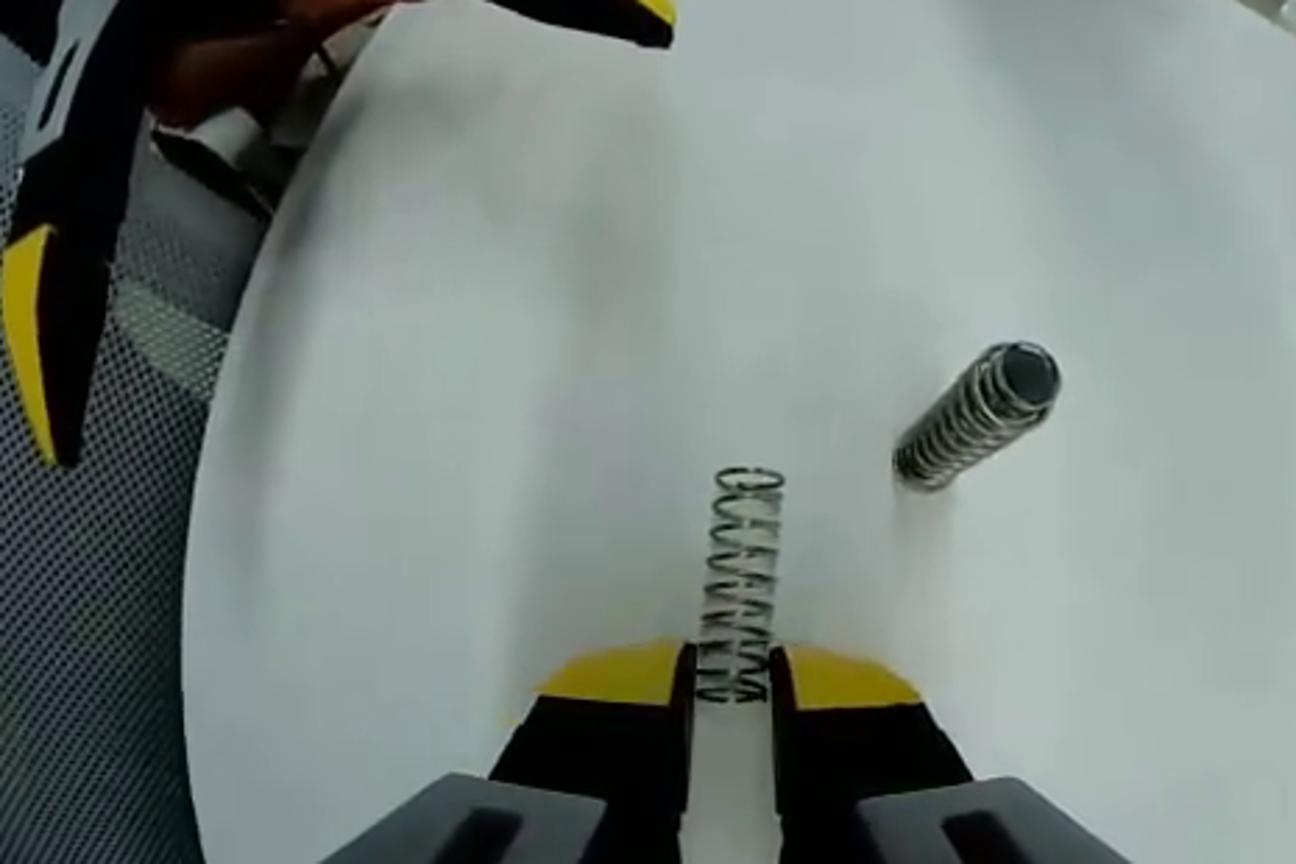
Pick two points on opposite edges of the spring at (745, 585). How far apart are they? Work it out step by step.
Real size: about 1.5 cm
Opposite edges: (707, 583), (774, 588)
Size in the image = sqrt((774 - 707)^2 + (588 - 583)^2) = 67 px
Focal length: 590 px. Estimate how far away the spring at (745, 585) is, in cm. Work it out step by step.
Depth = focal length * real size / size in the image = 590 * 1.5 / 67 = 13.2 cm
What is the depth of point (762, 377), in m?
0.15
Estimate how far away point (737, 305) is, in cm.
15.3
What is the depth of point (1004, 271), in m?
0.16
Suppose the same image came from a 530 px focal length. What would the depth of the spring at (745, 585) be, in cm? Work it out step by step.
Depth = focal length * real size / size in the image = 530 * 1.5 / 67 = 11.9 cm
